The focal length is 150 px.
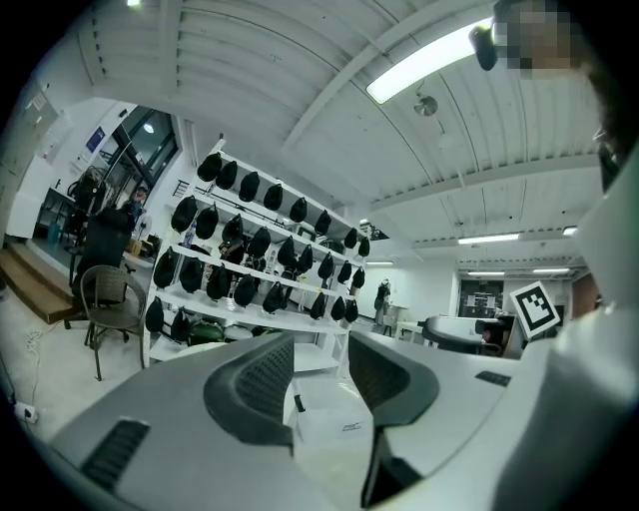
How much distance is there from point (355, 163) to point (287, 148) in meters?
1.012

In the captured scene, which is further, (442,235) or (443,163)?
(442,235)

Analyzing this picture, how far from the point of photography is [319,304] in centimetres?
141.0

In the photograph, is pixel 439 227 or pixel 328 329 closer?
pixel 328 329

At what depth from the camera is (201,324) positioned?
1.017 m

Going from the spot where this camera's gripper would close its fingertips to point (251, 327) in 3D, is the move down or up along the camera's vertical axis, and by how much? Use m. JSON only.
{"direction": "down", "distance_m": 0.679}

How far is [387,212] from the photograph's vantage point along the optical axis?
282.2cm

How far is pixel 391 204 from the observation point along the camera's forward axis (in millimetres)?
2379

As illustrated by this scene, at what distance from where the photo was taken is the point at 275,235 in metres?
1.342

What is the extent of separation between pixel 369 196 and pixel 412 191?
76.7cm

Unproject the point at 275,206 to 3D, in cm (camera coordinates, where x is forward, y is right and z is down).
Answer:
(121.6, -40.1, -44.3)

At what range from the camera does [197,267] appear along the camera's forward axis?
85.9 centimetres

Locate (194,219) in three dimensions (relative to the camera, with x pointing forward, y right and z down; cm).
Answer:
(90.7, -95.3, -29.0)

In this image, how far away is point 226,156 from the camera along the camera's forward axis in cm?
98.9

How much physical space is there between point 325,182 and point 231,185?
1.684 m

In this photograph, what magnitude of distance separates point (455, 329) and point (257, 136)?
2586 millimetres

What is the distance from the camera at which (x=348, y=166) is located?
2.073 m

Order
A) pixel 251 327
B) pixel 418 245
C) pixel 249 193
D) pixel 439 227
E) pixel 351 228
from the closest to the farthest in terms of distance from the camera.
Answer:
1. pixel 249 193
2. pixel 251 327
3. pixel 351 228
4. pixel 439 227
5. pixel 418 245

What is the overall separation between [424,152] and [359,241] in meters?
1.446

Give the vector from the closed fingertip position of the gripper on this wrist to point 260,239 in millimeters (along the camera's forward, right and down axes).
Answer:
(995, -485, -199)

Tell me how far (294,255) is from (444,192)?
219.6 centimetres

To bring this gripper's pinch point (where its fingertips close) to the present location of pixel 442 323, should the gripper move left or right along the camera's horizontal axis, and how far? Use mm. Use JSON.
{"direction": "right", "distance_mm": 148}

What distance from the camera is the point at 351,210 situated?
257.8cm

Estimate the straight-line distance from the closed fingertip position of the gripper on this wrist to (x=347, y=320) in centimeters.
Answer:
172.3

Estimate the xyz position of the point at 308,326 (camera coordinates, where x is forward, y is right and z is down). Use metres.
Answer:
(1.342, -0.133, 0.651)

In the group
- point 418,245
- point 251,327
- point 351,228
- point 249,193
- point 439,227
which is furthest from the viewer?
point 418,245

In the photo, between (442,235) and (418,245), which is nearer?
(442,235)
